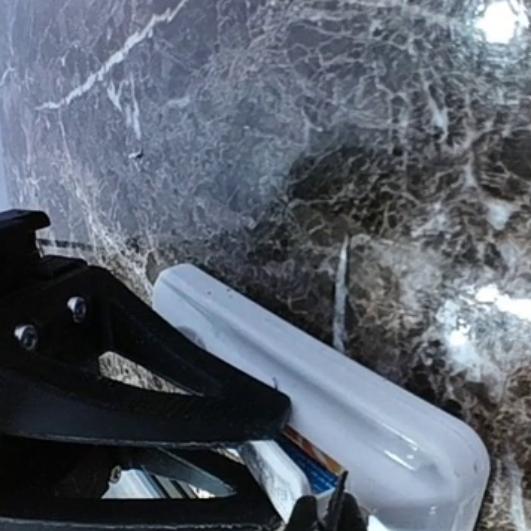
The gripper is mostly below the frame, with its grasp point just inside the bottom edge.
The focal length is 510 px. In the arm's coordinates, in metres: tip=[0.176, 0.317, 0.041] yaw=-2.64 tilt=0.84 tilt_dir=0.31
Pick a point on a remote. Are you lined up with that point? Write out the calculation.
Remote: pixel (367, 410)
Going straight down, the gripper lands at: (361, 491)
Offset right in the picture ≈ -0.005 m
Offset up in the picture ≈ 0.016 m
Picture right, in the arm's axes = (cos(yaw), sin(yaw)) = (cos(-2.64), sin(-2.64)) = (-0.877, -0.481)
Picture up, in the arm's axes = (-sin(yaw), cos(yaw)) = (0.481, -0.877)
Move = offset right × picture right + offset up × picture up = -0.005 × (-0.877, -0.481) + 0.016 × (0.481, -0.877) = (0.012, -0.012) m
Target = tip + move = (0.176, 0.317) + (0.012, -0.012) = (0.188, 0.305) m
Distance to move = √(0.012² + (-0.012)²) = 0.017 m
Lined up (within 0.02 m)? 0.017 < 0.02, so yes
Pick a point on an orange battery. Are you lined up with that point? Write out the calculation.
Orange battery: pixel (313, 455)
Going straight down, the gripper lands at: (361, 491)
Offset right in the picture ≈ -0.013 m
Offset up in the picture ≈ 0.003 m
Picture right, in the arm's axes = (cos(yaw), sin(yaw)) = (cos(-2.64), sin(-2.64)) = (-0.877, -0.481)
Picture up, in the arm's axes = (-sin(yaw), cos(yaw)) = (0.481, -0.877)
Move = offset right × picture right + offset up × picture up = -0.013 × (-0.877, -0.481) + 0.003 × (0.481, -0.877) = (0.013, 0.004) m
Target = tip + move = (0.176, 0.317) + (0.013, 0.004) = (0.189, 0.321) m
Distance to move = √(0.013² + 0.004²) = 0.014 m
Lined up (within 0.02 m)? 0.014 < 0.02, so yes
